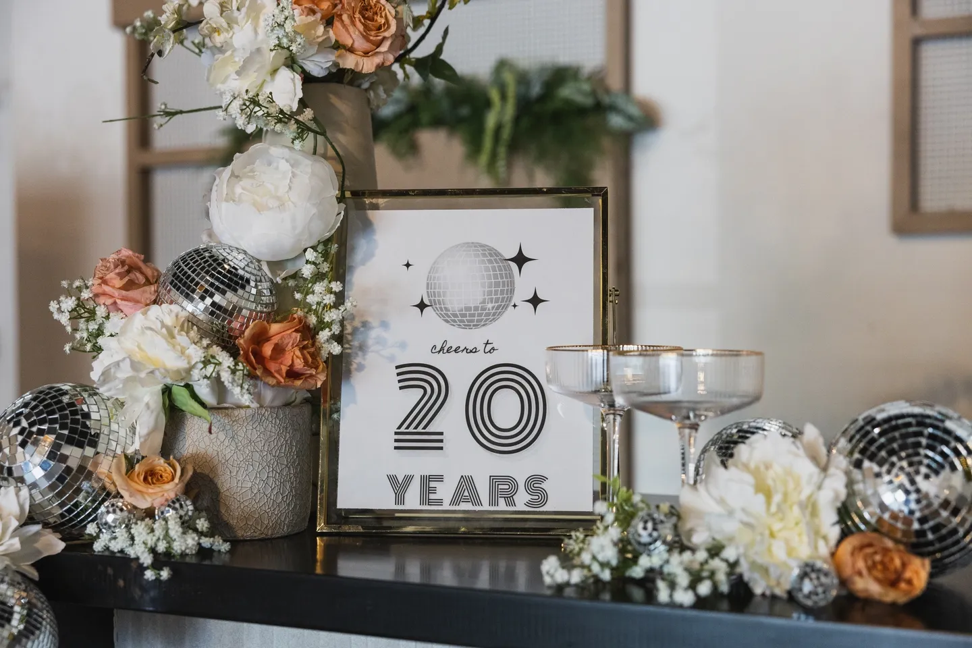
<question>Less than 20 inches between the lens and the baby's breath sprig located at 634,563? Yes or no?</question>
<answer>No.</answer>
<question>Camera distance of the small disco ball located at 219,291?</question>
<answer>42.6 inches.</answer>
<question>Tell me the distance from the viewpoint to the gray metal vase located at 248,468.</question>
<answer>42.8 inches.</answer>
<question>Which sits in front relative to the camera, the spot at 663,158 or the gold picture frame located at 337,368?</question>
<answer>The gold picture frame located at 337,368.</answer>
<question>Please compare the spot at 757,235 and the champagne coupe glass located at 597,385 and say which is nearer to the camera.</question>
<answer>The champagne coupe glass located at 597,385.</answer>
